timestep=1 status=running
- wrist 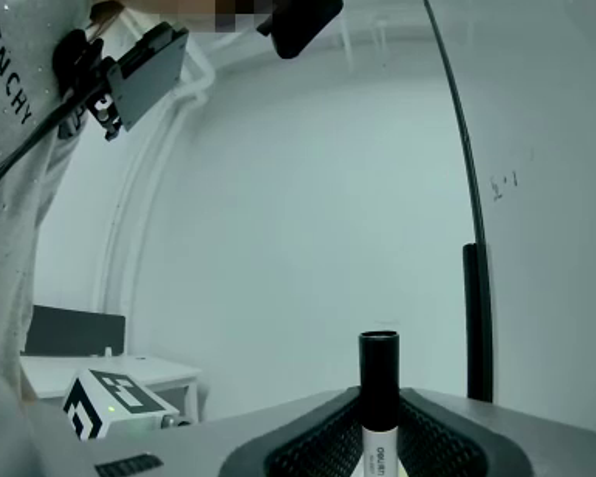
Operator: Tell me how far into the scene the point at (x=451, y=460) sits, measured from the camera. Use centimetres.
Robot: approximately 4 centimeters
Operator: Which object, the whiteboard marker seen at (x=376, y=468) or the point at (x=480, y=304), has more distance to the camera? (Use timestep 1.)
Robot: the point at (x=480, y=304)
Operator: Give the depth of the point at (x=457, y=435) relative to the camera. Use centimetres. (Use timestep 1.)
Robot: approximately 4 centimeters
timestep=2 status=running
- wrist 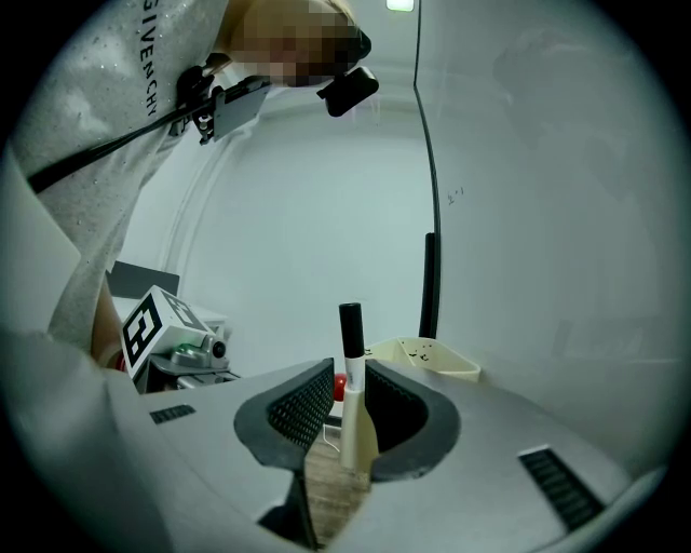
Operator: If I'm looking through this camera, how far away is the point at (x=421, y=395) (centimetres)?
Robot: approximately 6 centimeters
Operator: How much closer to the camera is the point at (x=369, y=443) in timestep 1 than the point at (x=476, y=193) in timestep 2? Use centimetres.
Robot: 6 centimeters
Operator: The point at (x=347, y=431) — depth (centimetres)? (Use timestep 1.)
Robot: approximately 8 centimeters
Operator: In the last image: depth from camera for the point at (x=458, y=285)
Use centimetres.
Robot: approximately 17 centimeters
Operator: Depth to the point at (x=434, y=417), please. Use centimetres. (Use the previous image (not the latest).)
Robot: approximately 6 centimeters
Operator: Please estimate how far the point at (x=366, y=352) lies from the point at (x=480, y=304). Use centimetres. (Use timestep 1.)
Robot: approximately 15 centimeters
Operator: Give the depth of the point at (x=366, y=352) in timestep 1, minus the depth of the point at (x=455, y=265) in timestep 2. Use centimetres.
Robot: -10 centimeters
